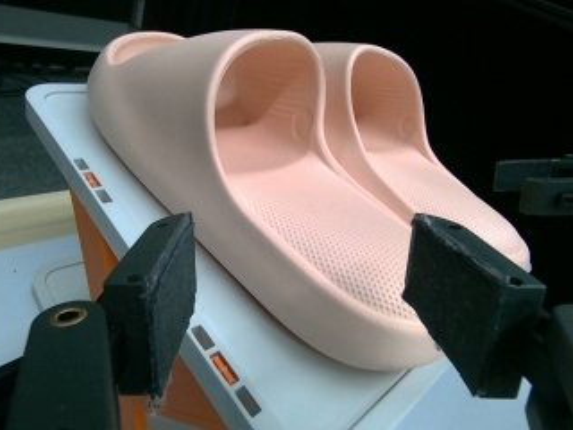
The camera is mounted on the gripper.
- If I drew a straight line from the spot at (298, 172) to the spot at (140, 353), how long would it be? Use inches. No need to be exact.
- 6 in
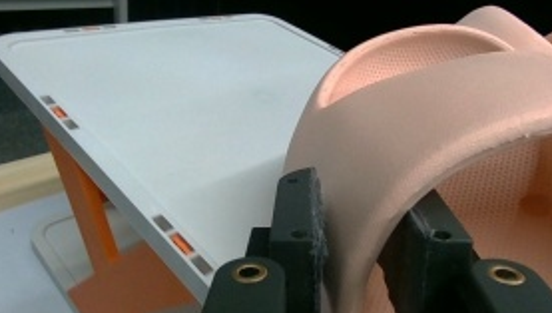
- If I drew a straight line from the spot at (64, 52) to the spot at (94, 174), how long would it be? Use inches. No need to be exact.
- 5 in
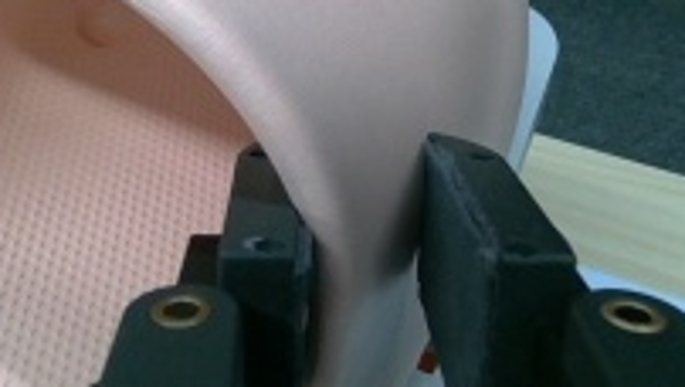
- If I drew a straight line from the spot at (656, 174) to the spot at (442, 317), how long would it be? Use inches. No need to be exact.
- 15 in
